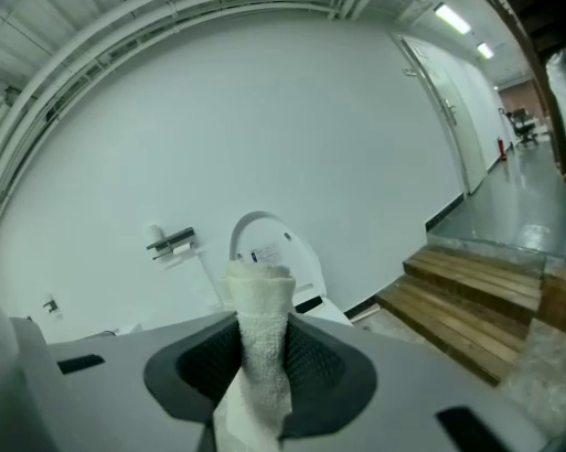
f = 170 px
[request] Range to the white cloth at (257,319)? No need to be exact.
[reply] 0.09 m
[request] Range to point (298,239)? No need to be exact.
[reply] 0.85 m
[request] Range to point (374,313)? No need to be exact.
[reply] 1.08 m
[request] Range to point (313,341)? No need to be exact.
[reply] 0.07 m
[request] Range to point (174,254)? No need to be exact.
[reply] 0.80 m
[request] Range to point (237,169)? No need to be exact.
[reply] 0.93 m
